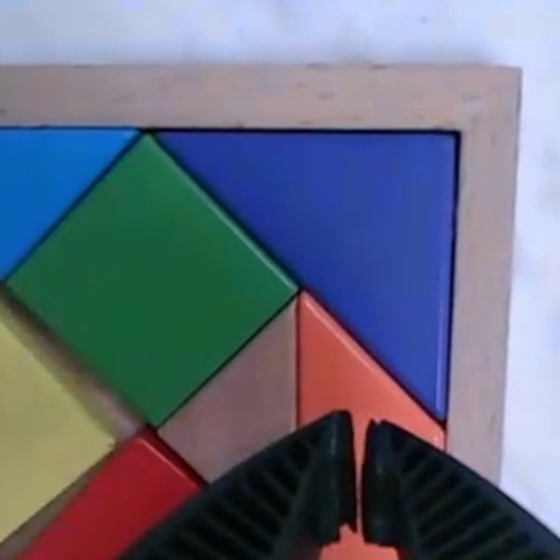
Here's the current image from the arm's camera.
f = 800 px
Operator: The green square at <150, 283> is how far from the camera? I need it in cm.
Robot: 13.2
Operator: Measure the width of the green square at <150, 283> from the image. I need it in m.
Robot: 0.034
